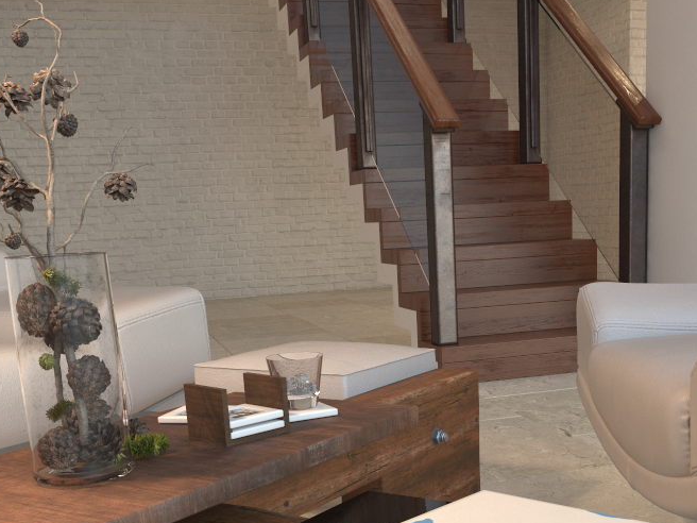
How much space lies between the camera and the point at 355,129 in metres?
5.20

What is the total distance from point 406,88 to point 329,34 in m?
1.34

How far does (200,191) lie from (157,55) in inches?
47.4

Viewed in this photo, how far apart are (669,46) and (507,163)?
139 centimetres

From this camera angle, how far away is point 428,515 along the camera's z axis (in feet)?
2.91

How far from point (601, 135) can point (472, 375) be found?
8.59 ft

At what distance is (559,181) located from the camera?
4720 millimetres

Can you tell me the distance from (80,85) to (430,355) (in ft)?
24.0

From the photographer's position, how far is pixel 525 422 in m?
3.02

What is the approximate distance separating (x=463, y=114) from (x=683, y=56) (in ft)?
5.56

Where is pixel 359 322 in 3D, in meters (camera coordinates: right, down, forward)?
(0.08, 0.41, 6.32)

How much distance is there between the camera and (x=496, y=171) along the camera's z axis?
4.87 meters

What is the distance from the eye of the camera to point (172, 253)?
8915 millimetres

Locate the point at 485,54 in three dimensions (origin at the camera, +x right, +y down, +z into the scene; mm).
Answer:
(786, -1155, 5557)

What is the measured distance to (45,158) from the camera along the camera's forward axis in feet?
28.3

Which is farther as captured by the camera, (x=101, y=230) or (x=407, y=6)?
(x=101, y=230)

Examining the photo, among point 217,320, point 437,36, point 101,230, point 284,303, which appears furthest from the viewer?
point 101,230

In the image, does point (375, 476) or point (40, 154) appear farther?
point (40, 154)

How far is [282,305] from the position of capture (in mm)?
7940

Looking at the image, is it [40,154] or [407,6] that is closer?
[407,6]

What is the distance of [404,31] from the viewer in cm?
422

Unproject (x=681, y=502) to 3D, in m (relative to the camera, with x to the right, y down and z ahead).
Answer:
(0.50, 0.35, 1.32)

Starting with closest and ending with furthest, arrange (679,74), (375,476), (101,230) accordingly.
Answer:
(375,476), (679,74), (101,230)
